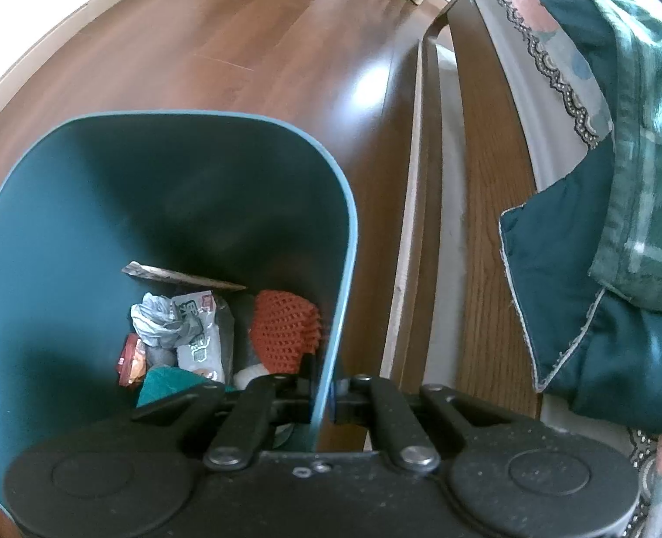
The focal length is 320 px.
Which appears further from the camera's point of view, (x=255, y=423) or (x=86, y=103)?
(x=86, y=103)

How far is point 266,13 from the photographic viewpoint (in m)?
0.639

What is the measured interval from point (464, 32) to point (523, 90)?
378mm

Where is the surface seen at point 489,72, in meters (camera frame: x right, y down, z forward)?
(0.318, -0.399, 0.504)

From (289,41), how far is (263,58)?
4.36 inches

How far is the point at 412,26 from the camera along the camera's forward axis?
0.909 meters

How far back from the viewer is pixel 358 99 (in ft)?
2.092

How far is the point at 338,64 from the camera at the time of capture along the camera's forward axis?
65.8 cm

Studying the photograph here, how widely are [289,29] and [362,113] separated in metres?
0.323

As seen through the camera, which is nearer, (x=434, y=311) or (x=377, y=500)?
(x=377, y=500)

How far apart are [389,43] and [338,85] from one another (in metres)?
0.359

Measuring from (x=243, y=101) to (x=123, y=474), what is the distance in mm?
606

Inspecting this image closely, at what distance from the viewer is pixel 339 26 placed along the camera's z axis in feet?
2.384

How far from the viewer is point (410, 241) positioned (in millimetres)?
567

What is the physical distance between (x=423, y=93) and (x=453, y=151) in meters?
0.204

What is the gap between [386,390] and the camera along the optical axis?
0.089 meters

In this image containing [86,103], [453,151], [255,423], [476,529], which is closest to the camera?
[476,529]

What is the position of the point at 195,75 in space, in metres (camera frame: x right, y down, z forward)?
(-0.258, -0.379, 0.503)

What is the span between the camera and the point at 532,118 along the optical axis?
0.386 m

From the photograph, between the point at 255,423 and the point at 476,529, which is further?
the point at 255,423

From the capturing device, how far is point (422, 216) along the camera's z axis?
59.2cm

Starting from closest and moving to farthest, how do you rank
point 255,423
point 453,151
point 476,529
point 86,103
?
point 476,529
point 255,423
point 86,103
point 453,151

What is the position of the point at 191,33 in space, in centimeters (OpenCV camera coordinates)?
(-30.8, -53.6, 53.1)
